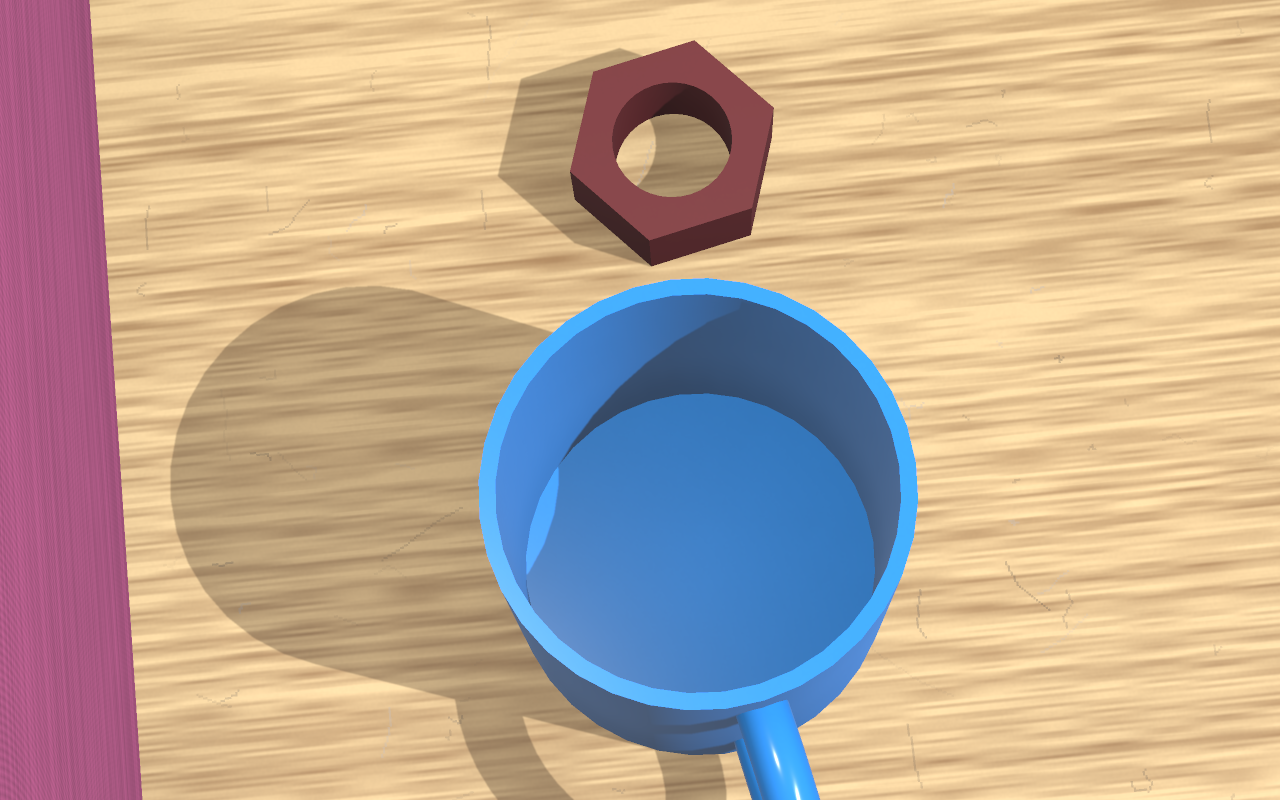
Which one is farther, camera-wise: the surface at (728, 722) or the surface at (576, 265)? Answer in JSON.
Answer:
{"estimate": "surface at (576, 265)"}
Which one is farther, camera-wise: the nut seen at (652, 96) or the surface at (874, 407)? Answer in JSON.
Answer:
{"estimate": "nut seen at (652, 96)"}
Camera distance of the surface at (763, 441) (m)? No need to be exact. Answer in JSON.
Answer:
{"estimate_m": 0.57}
